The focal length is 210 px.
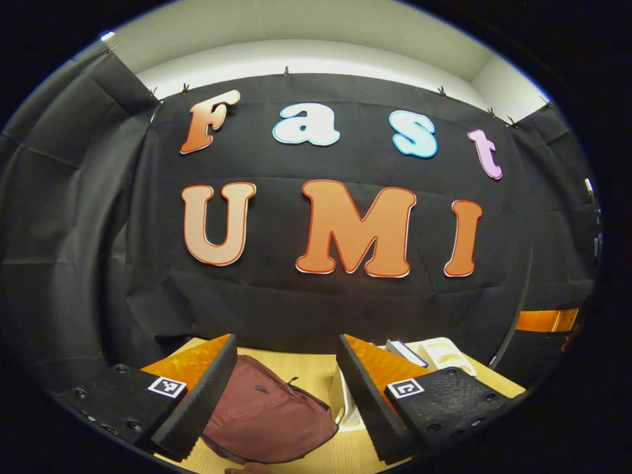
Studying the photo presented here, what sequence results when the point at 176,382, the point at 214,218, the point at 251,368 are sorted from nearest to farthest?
the point at 176,382
the point at 251,368
the point at 214,218

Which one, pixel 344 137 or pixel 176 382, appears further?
pixel 344 137

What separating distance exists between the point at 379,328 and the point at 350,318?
0.139 meters

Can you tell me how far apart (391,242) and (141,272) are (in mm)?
959

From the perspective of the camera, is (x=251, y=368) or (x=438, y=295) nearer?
(x=251, y=368)

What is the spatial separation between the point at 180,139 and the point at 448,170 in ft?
3.804

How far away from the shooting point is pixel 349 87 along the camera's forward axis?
71.2 centimetres

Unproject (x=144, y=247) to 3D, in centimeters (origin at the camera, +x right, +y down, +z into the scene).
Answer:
(-68.8, 4.7, 64.5)

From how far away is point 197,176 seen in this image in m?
0.689

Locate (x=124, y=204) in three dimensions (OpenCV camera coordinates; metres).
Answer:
(-0.781, -0.164, 0.594)

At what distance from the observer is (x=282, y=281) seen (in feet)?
2.228

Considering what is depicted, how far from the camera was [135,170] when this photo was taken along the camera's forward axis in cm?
64.0

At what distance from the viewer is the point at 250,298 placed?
2.267ft

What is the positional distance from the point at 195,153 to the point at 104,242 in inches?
21.83

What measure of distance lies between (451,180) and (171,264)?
1206 millimetres

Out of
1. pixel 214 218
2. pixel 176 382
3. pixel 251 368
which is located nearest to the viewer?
pixel 176 382

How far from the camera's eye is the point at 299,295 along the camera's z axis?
0.688m

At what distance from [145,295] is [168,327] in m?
0.177

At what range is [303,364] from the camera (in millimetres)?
655

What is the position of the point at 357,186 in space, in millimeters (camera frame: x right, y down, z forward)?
(142, -191, 683)

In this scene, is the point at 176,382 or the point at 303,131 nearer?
the point at 176,382

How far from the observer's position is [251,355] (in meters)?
0.676

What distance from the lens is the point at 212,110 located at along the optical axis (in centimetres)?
69.7
